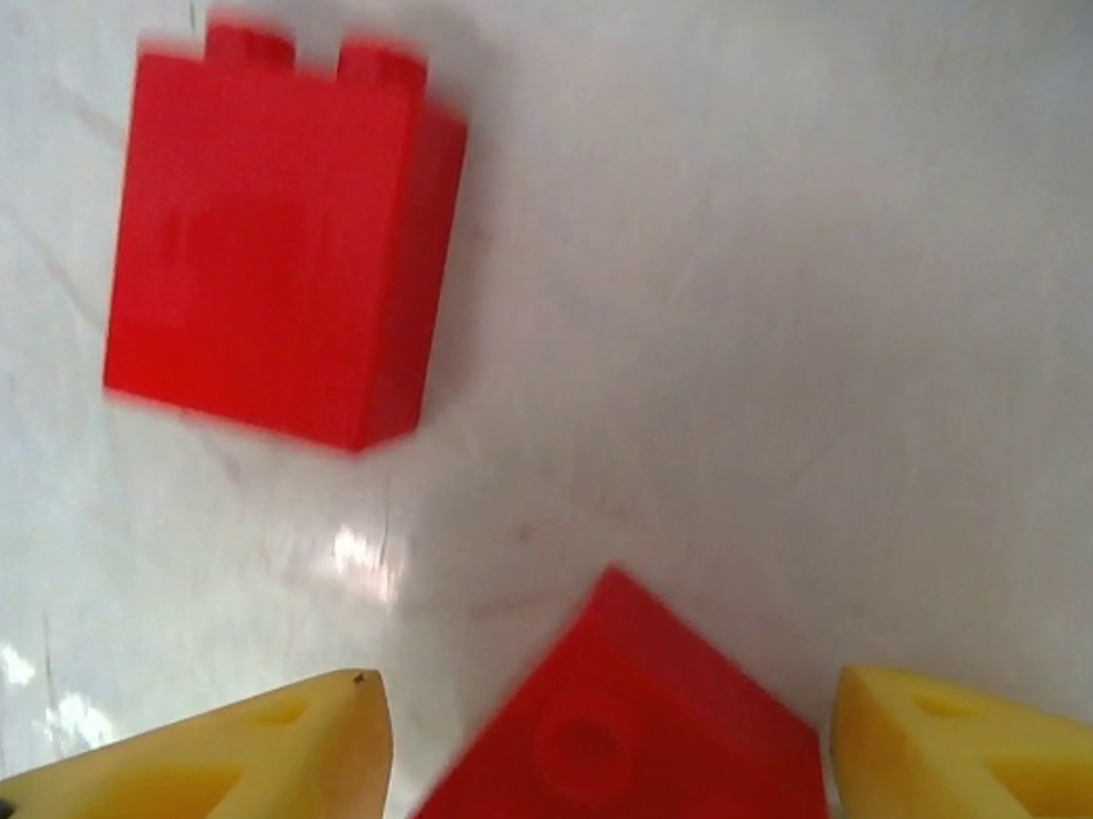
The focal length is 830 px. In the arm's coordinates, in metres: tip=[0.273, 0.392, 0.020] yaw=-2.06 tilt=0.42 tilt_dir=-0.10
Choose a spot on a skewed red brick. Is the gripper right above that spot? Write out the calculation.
Skewed red brick: pixel (627, 759)
Where the gripper would land: (608, 711)
Gap right in the image ~ 0.004 m
Gap up in the image ~ 0.002 m
Image right, in the arm's axes = (cos(yaw), sin(yaw)) = (cos(-2.06), sin(-2.06)) = (-0.470, -0.883)
Image up, in the arm's axes = (-sin(yaw), cos(yaw)) = (0.883, -0.470)
Move = gap right * image right + gap up * image up = 0.004 * (-0.470, -0.883) + 0.002 * (0.883, -0.470) = (0.000, -0.004) m
Goal = tip + move = (0.273, 0.392) + (0.000, -0.004) = (0.273, 0.388) m
Distance to move = sqrt(0.000**2 + (-0.004)**2) = 0.004 m
Lined up (within 0.02 m)? 0.004 < 0.02, so yes
